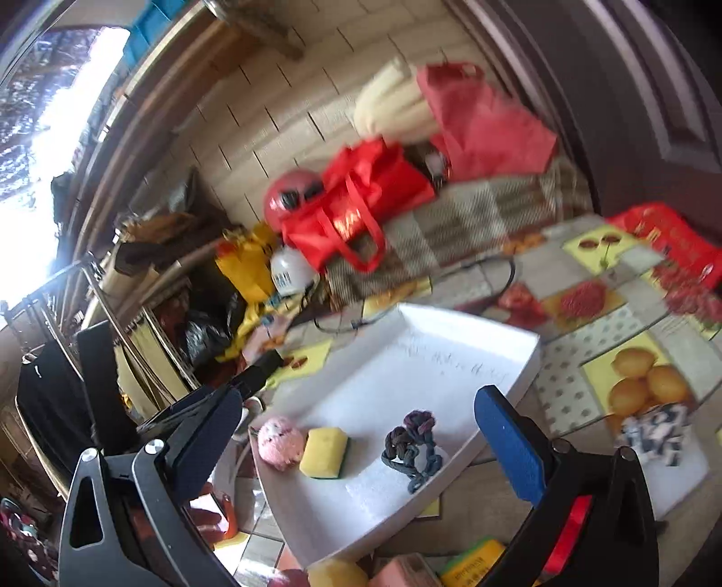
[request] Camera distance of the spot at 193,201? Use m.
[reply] 0.980 m
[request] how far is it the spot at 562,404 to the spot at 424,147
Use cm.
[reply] 72.9 cm
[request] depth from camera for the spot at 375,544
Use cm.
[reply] 16.3 cm
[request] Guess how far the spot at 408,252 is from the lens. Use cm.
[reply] 66.6 cm
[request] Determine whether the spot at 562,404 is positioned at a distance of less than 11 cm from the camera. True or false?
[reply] false
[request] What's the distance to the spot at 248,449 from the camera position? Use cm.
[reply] 36.9 cm
